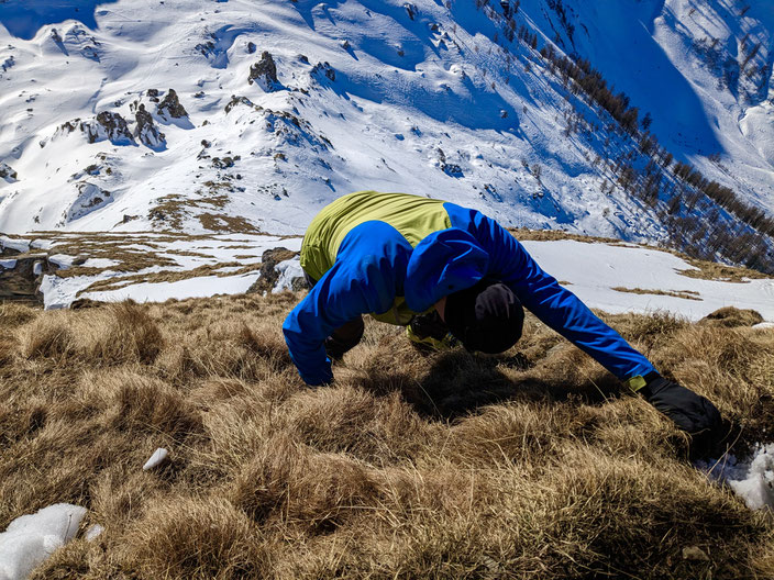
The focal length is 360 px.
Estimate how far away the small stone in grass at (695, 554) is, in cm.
119.2
